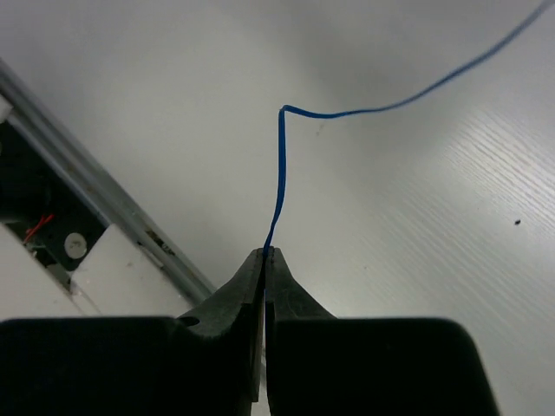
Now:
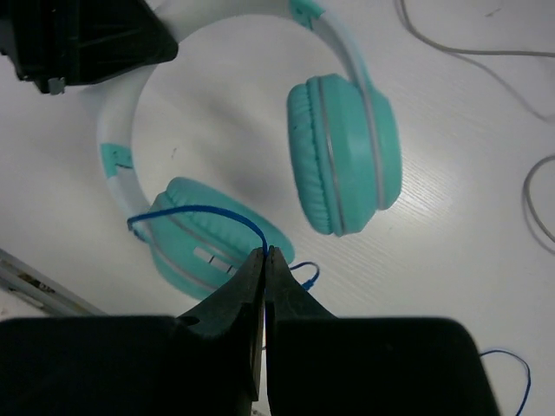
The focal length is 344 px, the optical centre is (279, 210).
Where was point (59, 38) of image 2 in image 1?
out of view
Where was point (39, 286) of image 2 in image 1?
[162, 246]
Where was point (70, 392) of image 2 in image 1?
on the gripper
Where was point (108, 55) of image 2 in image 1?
moved
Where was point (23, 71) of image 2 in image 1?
moved
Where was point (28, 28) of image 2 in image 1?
moved
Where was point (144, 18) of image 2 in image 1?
moved
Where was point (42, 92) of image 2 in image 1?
moved
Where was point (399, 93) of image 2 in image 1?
out of view
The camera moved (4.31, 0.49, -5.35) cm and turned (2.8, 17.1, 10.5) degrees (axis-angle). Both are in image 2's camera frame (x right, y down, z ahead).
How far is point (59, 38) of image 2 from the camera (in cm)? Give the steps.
Match in image 1: out of view, so can't triangulate
Depth ≈ 15.4 cm
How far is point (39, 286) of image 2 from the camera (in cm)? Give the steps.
Match in image 1: (162, 246)
Lens distortion: small
Without the rotation = (162, 246) rotated by (-2.8, -17.1, -10.5) degrees = (42, 305)
Parallax in y = 305 - 286 = 19 px
Pixels from centre = 305 - 210 = 95 px
Depth = (focal length × move down - pixels from centre × move ahead) / parallax = (344 × 0.49 - 95 × (-5.35)) / 19 = (168.56 - (-508.25)) / 19 = 676.81 / 19 = 35.6 cm
